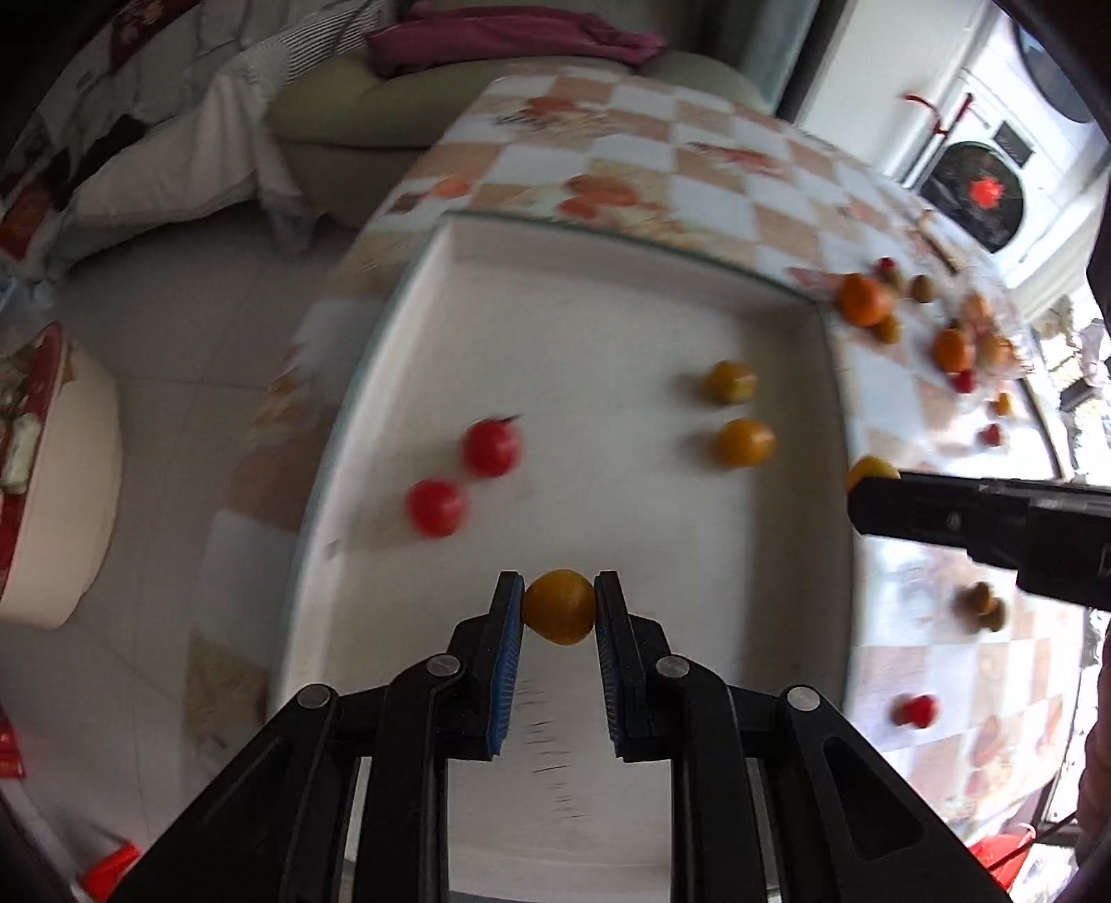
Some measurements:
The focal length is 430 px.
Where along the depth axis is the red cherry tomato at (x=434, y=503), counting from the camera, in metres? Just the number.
0.147

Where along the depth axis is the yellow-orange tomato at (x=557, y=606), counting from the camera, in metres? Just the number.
0.110

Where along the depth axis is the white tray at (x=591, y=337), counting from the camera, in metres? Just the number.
0.200

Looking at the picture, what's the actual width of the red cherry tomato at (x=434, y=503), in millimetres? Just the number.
22

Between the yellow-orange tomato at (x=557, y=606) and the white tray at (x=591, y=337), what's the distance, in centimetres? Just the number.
13.6

